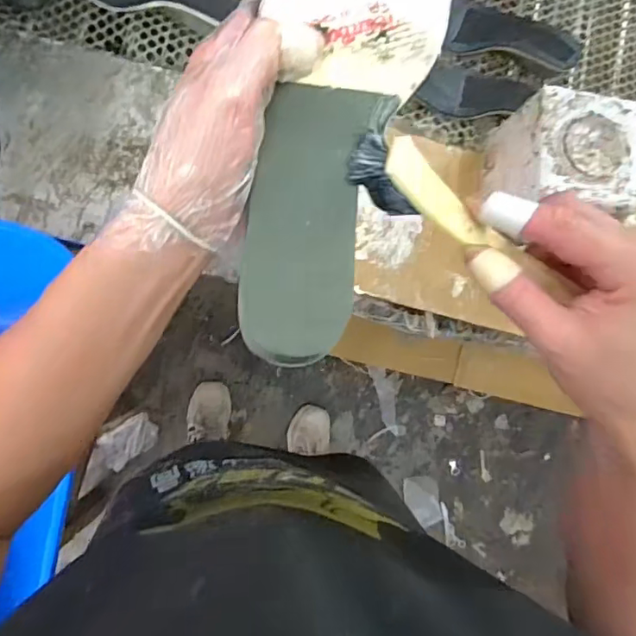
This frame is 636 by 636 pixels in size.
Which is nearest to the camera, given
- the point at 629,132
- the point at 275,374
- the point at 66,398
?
the point at 66,398

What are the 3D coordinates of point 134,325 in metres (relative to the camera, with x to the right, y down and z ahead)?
(-0.085, 0.003, 0.243)

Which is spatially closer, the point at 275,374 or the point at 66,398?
the point at 66,398

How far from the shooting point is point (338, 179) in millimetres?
229

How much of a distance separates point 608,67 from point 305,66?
2.405ft

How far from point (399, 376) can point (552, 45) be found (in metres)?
0.872

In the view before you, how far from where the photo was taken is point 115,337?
0.791 ft

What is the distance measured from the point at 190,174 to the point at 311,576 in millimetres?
179

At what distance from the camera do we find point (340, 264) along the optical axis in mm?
232

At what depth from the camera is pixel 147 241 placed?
217 millimetres

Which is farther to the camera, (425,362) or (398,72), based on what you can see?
(425,362)

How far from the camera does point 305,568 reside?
24.8cm

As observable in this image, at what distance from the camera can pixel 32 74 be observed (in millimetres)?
625

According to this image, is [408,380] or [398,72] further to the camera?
[408,380]

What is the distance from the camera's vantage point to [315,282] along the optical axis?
23.0 cm

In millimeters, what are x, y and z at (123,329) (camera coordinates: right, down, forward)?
(-89, 5, 241)

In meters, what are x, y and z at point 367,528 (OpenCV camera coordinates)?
(0.027, 0.118, 0.312)

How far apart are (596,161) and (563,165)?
3.8 cm

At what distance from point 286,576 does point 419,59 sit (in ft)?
0.756

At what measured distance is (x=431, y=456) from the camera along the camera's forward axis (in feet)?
4.603

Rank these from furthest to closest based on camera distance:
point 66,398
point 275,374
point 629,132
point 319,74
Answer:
point 275,374 → point 629,132 → point 66,398 → point 319,74

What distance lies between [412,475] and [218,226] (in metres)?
1.282

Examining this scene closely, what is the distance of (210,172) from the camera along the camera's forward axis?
20.6 cm
